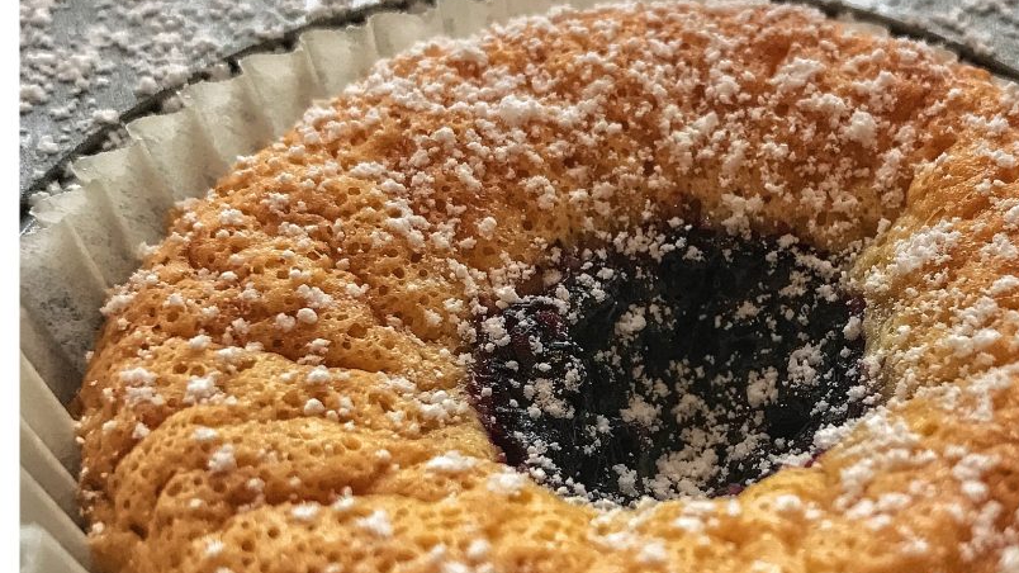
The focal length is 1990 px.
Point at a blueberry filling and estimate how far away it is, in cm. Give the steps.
Pixel: (672, 365)
Opposite edges: (470, 392), (859, 337)
Apparent span = √((859 − 470)² + (392 − 337)²) = 393 px
True span ≈ 2.5 cm
Distance = focal length × true span ÷ apparent span = 1990 × 2.5 ÷ 393 = 12.7 cm
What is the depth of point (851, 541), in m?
0.110
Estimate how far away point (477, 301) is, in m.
0.125
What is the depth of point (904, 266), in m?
0.124
